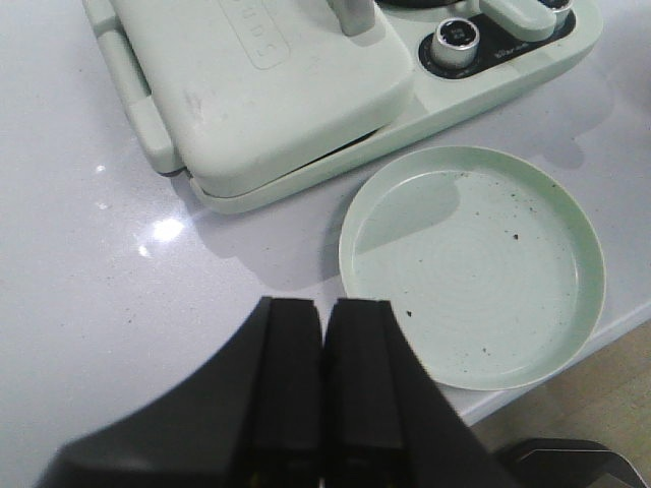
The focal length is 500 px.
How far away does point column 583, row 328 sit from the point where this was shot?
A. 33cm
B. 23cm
A. 33cm
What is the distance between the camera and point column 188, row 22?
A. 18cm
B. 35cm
B. 35cm
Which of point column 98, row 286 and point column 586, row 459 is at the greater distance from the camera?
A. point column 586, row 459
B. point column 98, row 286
A. point column 586, row 459
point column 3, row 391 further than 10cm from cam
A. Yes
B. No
A. Yes
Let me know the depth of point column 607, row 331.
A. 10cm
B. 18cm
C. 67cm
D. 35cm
D. 35cm
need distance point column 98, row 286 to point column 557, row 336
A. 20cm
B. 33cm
B. 33cm
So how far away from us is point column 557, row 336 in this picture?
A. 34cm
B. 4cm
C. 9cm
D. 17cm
A. 34cm
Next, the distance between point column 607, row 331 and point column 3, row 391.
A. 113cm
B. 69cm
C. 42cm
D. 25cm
C. 42cm
